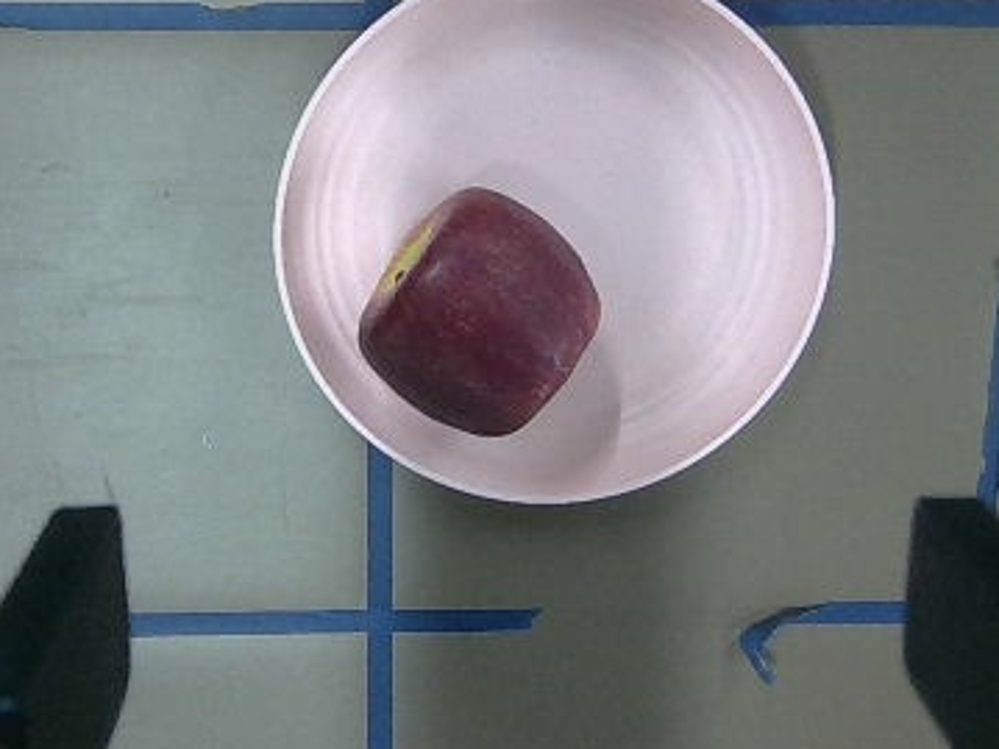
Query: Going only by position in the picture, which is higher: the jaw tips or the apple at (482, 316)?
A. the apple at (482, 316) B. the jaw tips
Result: A
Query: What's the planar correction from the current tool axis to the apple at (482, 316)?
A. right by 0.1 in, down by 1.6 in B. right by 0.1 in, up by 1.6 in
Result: A
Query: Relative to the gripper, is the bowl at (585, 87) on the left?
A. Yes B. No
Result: B
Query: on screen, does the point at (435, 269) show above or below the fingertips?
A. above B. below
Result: A
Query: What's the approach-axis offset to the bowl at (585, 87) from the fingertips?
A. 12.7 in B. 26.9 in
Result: A
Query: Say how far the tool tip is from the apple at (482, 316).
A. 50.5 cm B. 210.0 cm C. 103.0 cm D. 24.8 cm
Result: D
